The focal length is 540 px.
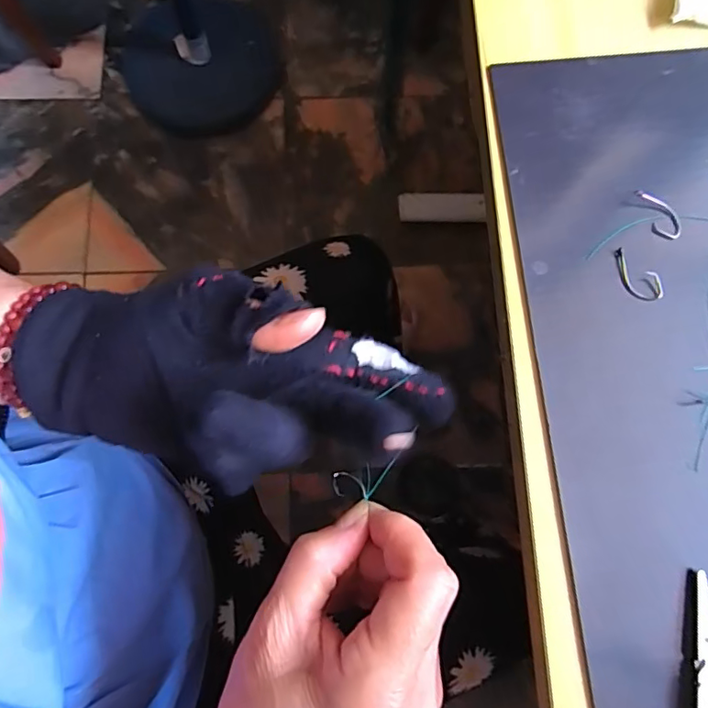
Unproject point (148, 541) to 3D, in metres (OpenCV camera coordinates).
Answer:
(-0.141, 0.129, 0.369)

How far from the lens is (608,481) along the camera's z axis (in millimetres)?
203

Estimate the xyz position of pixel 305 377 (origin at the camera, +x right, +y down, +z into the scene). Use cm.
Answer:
(-2.1, 1.0, 23.9)

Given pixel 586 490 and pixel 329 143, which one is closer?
pixel 586 490

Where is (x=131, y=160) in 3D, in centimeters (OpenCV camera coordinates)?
(-47.1, -41.1, 113.8)

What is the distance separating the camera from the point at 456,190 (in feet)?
3.629

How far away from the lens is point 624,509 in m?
0.200

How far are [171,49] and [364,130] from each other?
0.446m

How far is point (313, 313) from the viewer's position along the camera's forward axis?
20.4cm

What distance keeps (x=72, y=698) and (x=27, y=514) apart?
0.384 feet

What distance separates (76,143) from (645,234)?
48.42 inches

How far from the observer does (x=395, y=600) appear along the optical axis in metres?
0.187

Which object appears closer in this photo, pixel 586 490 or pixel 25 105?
pixel 586 490

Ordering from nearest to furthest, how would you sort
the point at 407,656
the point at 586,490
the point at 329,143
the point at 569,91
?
the point at 407,656
the point at 586,490
the point at 569,91
the point at 329,143

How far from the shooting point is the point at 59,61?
1170 millimetres

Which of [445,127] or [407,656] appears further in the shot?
[445,127]

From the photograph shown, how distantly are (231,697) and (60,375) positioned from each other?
15.7 centimetres

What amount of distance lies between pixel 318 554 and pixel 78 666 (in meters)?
0.200

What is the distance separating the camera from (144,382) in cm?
23.0

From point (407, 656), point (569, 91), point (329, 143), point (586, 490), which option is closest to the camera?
point (407, 656)

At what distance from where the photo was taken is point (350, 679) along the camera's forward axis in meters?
0.182

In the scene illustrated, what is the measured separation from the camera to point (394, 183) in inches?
44.34

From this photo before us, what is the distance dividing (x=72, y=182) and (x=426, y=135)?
0.753 m
